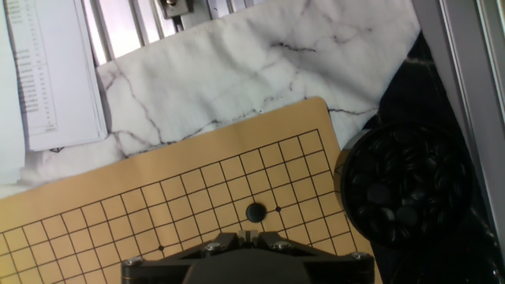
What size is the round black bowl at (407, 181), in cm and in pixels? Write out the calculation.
True size ~ 12.9 cm
Opposite edges: (343, 196), (473, 175)
Size in the image = sqrt((473 - 343)**2 + (196 - 175)**2) = 132 px
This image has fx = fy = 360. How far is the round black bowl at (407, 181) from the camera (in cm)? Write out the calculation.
Depth = focal length * true size / size in the image = 360 * 12.9 / 132 = 35.2 cm
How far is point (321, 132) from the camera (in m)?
0.389
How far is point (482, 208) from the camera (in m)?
0.392
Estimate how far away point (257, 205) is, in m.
0.390
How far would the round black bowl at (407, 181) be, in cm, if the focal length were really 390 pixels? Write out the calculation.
Depth = focal length * true size / size in the image = 390 * 12.9 / 132 = 38.1 cm
